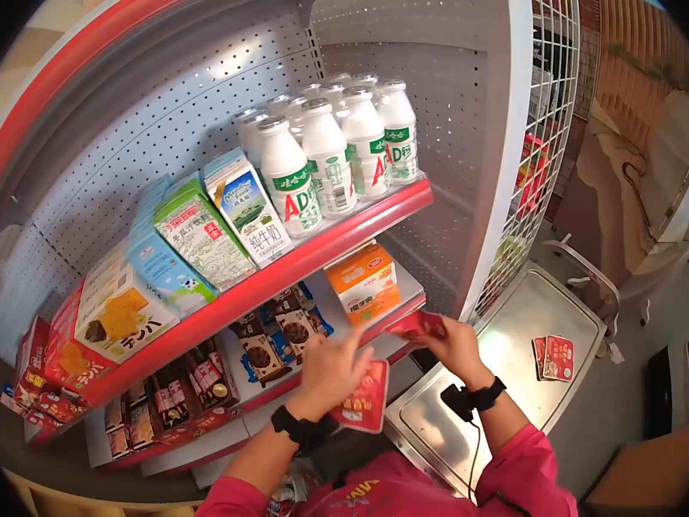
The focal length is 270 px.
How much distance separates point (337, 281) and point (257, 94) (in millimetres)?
390

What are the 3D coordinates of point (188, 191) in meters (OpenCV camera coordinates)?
(-0.141, -0.062, 0.204)

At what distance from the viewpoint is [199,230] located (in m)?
0.232

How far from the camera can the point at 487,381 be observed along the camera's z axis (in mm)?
313

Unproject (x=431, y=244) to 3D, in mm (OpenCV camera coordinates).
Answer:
(228, -37, 672)

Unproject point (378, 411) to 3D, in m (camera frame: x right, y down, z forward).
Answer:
(0.048, 0.220, 0.333)

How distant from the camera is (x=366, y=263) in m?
0.496

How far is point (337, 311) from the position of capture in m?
0.608

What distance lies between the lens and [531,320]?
64.1cm

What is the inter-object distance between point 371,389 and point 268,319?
0.356 metres

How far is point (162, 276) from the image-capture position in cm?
23.6

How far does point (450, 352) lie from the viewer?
34.3 centimetres

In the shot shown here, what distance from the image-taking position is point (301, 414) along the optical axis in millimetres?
284

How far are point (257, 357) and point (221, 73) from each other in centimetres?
56.1

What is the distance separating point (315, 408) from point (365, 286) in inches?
9.87

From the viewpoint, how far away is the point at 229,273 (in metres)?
0.282
